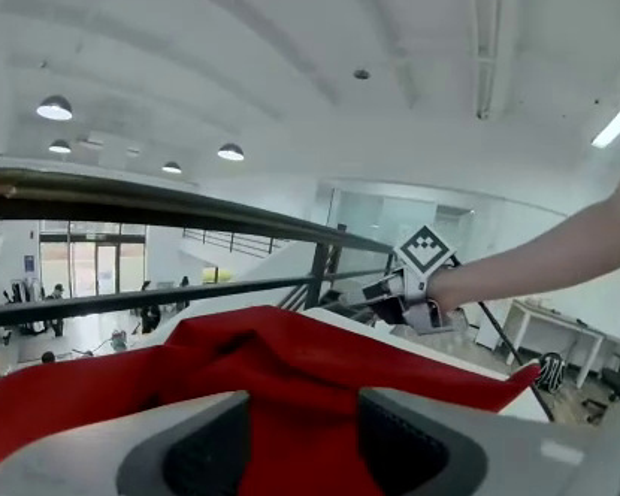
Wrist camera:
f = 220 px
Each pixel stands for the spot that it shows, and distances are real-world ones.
distance between the point at (x=93, y=269) and the point at (x=235, y=91)	6.5m
depth of the point at (x=120, y=242)	5.9m
camera-to-point at (x=339, y=212) distance	6.1m
depth at the point at (x=383, y=157)	3.9m
foreground pick, the point at (x=235, y=91) vs the point at (x=93, y=269)	The point at (x=235, y=91)
distance camera to the point at (x=139, y=209)	0.4m
the point at (x=380, y=150) z distance from camera	3.9m
